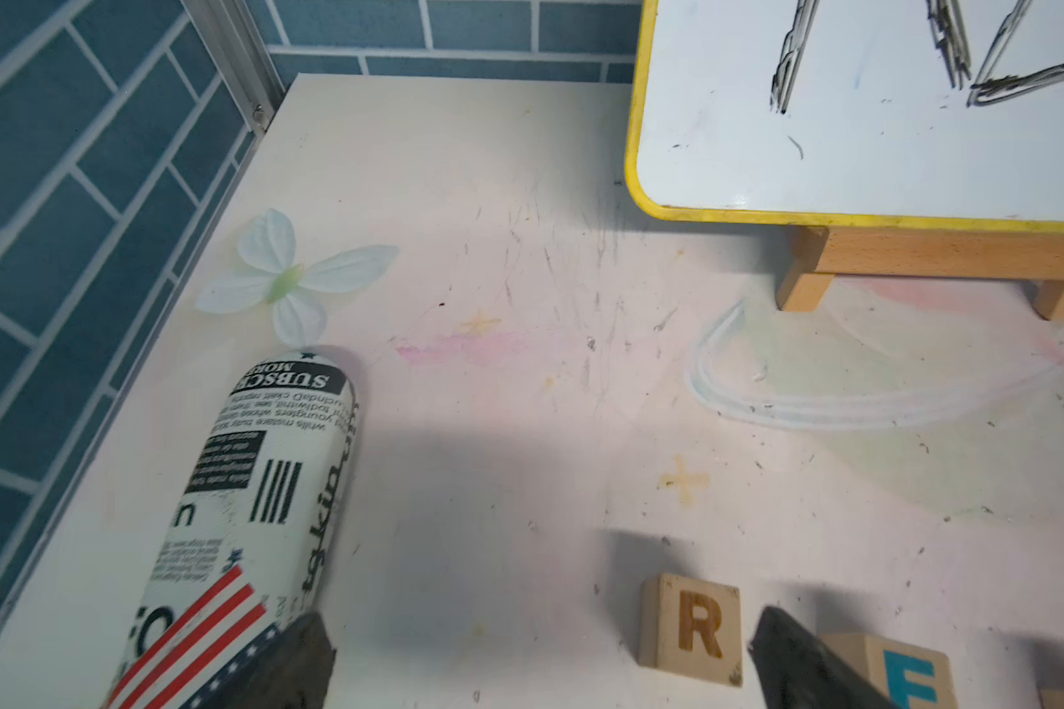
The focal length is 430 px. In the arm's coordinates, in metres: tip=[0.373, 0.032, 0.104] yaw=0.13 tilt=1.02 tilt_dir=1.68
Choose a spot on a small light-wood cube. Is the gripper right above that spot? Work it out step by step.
Small light-wood cube: pixel (689, 611)
Where the gripper would land: (533, 634)
Error right in the picture ≈ 0.055 m
Error up in the picture ≈ 0.006 m
Picture right, in the arm's axes = (cos(yaw), sin(yaw)) = (cos(0.13), sin(0.13)) = (0.992, 0.130)
Picture up, in the arm's axes = (-sin(yaw), cos(yaw)) = (-0.130, 0.992)
Move = error right × picture right + error up × picture up = 0.055 × (0.992, 0.130) + 0.006 × (-0.130, 0.992) = (0.054, 0.013) m
Goal = tip + move = (0.373, 0.032) + (0.054, 0.013) = (0.427, 0.045) m
Length of the move = √(0.054² + 0.013²) = 0.056 m
Lined up (within 0.02 m)? 0.056 ≥ 0.02, so no
